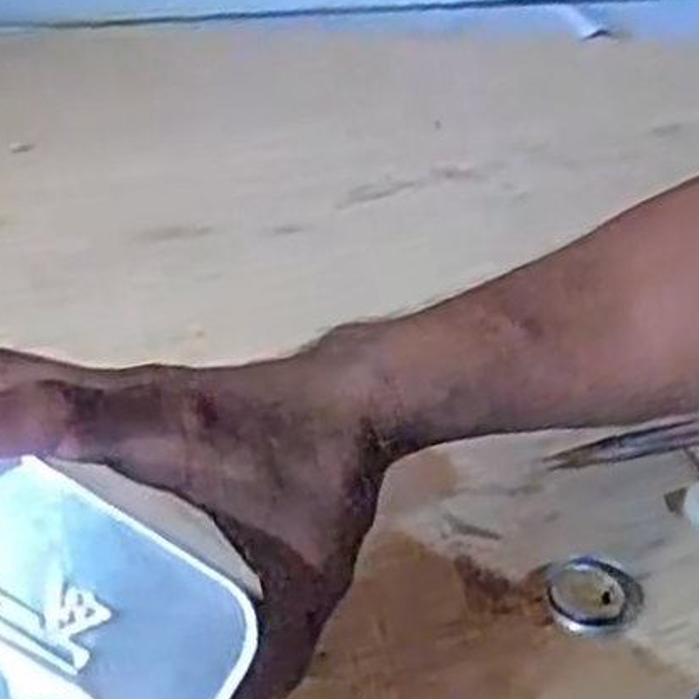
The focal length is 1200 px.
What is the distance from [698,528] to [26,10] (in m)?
0.914

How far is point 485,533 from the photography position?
2.233 feet

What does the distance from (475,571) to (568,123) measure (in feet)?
2.150

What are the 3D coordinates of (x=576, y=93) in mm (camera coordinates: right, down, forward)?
(239, -267, 1271)

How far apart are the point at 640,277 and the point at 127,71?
89.2 cm

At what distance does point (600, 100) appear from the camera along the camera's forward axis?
1.248m

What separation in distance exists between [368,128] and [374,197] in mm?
135

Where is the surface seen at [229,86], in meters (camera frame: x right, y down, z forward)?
(-0.111, -0.247, 1.183)

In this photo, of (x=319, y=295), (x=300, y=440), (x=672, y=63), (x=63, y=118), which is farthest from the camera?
(x=672, y=63)

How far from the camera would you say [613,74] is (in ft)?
4.346

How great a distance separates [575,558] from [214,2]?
886 mm

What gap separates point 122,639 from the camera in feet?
0.975

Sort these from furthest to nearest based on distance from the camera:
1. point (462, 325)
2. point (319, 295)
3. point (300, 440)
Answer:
point (319, 295)
point (462, 325)
point (300, 440)

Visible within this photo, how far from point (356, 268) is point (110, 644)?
69.4 centimetres

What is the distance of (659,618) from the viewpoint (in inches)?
24.56

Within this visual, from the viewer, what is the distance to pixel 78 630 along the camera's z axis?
29.6 centimetres

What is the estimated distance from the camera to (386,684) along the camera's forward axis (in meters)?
0.596

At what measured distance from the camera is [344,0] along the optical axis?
54.17 inches

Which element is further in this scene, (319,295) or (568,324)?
(319,295)

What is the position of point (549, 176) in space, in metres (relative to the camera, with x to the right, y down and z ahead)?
(0.182, -0.156, 1.093)

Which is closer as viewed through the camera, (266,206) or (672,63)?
(266,206)

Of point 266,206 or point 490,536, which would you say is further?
point 266,206

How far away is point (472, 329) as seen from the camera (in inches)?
15.52
